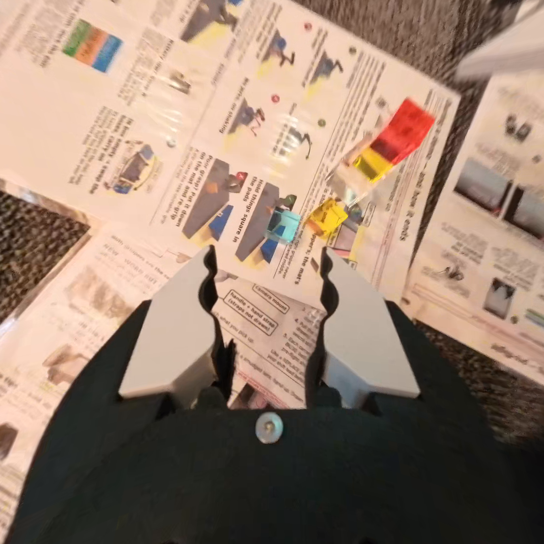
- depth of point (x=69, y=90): 202 mm
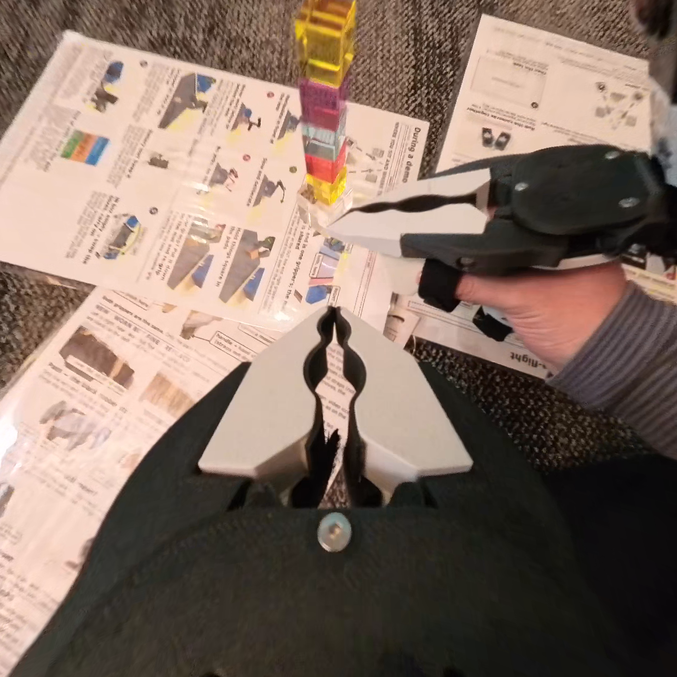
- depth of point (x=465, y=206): 152 mm
